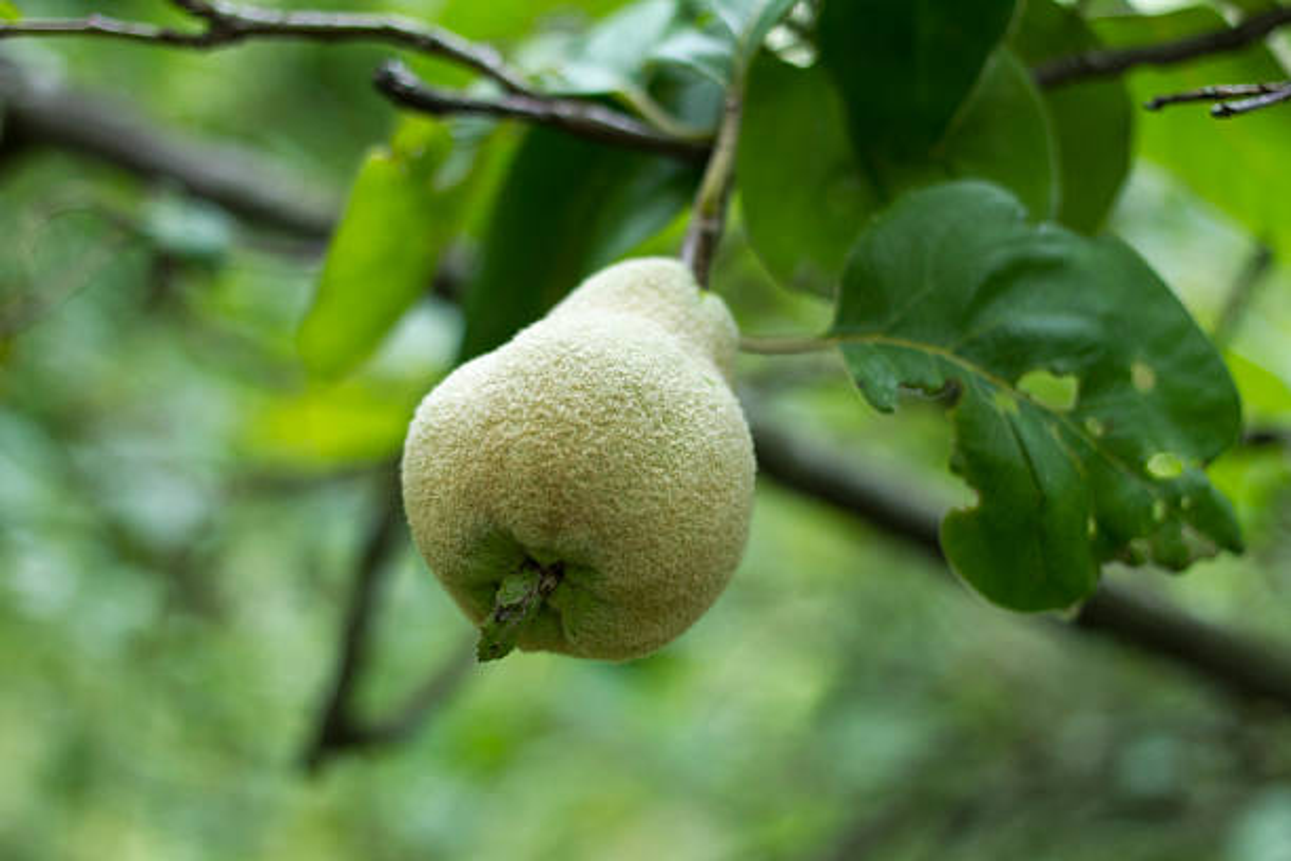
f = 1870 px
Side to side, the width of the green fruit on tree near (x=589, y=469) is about 2 inches.
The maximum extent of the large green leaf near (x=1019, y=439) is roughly 3 inches.
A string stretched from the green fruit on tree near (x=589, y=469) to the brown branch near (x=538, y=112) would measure 4 inches.
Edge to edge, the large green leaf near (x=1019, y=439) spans 2 inches.
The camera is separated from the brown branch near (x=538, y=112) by 15 inches.
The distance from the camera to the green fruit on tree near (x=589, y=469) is 12 inches.
